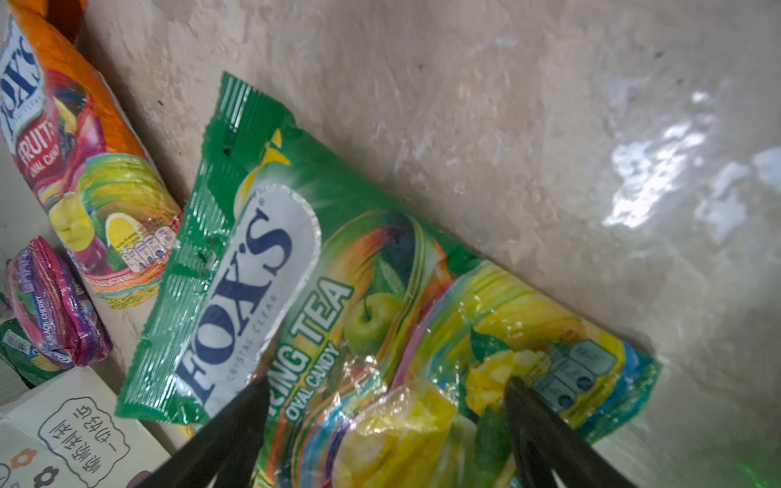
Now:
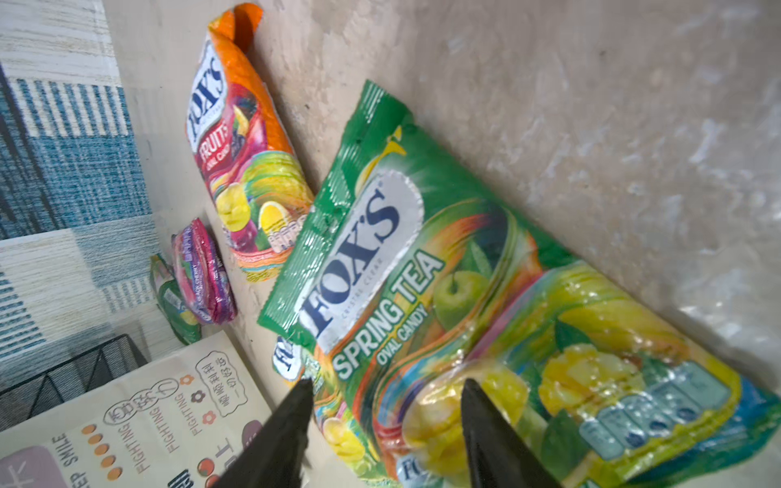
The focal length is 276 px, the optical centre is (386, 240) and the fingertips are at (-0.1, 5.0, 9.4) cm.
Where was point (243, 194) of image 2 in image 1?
[81, 206]
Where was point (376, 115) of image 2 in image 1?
[245, 117]
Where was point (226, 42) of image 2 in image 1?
[34, 18]
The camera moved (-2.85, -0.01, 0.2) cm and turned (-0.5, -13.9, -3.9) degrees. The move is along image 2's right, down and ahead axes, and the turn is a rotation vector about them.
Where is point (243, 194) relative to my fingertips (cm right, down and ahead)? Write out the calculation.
In image 1: (81, 206)
Lens distortion: small
Without the rotation = (81, 206) rotated by (0.5, 13.9, 3.9) degrees = (202, 195)
Parallax in x = 202 - 243 = -41 px
Pixels from centre = 202 - 386 = -184 px
Depth = (focal length · move right - pixels from centre · move ahead) / parallax = (276 · (-2.85) - (-184) · 0.2) / (-41) = (-786.6 - (-36.8)) / (-41) = -749.8 / (-41) = 18.3 cm
Right of the camera ≈ -9.5 cm
Down from the camera ≈ -2.9 cm
From the fingertips = (right, down, depth) - fingertips = (-9.5, -2.9, 18.3) - (-0.1, 5.0, 9.4) = (-9.4, -7.9, 8.9) cm
Is that point where the fingertips would close? no
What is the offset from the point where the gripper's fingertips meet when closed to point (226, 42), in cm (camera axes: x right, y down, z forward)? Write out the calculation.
In image 1: (34, 18)
Lens distortion: small
Without the rotation = (34, 18) rotated by (0.5, 13.9, 3.9) degrees = (180, 45)
Parallax in x = 180 - 226 = -46 px
Pixels from centre = 180 - 386 = -206 px
Depth = (focal length · move right - pixels from centre · move ahead) / parallax = (276 · (-2.85) - (-206) · 0.2) / (-46) = (-786.6 - (-41.2)) / (-46) = -745.4 / (-46) = 16.2 cm
Right of the camera ≈ -9.4 cm
Down from the camera ≈ -11.0 cm
From the fingertips = (right, down, depth) - fingertips = (-9.4, -11.0, 16.2) - (-0.1, 5.0, 9.4) = (-9.3, -16.0, 6.8) cm
Is that point where the fingertips would close? no
